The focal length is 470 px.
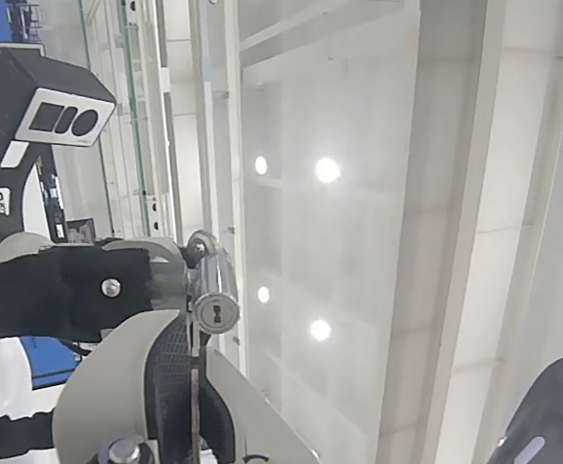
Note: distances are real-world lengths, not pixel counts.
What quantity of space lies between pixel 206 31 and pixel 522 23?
2.65 m

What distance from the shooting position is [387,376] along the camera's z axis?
4691 mm

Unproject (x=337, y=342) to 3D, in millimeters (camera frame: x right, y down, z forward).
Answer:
(618, 1182, 5084)

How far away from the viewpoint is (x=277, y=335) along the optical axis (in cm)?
566.8

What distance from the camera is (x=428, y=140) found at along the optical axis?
464.7 centimetres

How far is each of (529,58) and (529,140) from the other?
621 millimetres

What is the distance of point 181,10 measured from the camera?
16.856 ft

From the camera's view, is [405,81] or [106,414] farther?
[405,81]

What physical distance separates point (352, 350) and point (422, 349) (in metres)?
0.67

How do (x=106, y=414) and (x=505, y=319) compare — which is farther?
(x=505, y=319)

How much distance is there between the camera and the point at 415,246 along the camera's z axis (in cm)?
466.7

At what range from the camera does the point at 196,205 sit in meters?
5.61

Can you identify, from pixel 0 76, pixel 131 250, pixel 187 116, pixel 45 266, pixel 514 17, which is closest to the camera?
pixel 45 266

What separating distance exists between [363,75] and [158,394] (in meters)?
4.94

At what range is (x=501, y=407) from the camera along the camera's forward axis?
4.72 metres

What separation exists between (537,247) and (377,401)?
196.1 cm

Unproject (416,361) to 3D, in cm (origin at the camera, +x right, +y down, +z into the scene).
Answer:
(134.9, 127.9, 476.6)

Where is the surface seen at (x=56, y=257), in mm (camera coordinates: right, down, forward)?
(-89, 8, 177)

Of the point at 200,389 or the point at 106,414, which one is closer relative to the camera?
the point at 106,414

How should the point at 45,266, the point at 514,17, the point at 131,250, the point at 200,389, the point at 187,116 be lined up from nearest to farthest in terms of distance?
the point at 200,389 < the point at 45,266 < the point at 131,250 < the point at 514,17 < the point at 187,116

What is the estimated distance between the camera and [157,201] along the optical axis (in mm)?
5547

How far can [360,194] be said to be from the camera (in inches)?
189.74

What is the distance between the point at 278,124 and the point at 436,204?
6.199 feet
